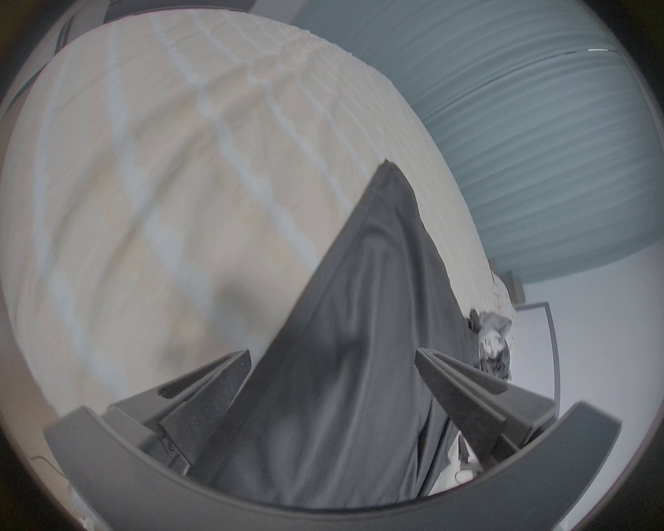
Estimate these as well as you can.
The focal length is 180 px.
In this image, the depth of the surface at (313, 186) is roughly 15.6 cm.
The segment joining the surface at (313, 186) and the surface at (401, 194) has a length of 15.0 cm.
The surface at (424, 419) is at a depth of 19.0 cm.
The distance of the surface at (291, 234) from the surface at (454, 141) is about 153.7 cm.
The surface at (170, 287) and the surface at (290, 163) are 13.3 cm apart.
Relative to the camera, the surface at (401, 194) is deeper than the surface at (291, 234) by 11.1 cm.
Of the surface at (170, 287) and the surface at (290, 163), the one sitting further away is the surface at (290, 163).
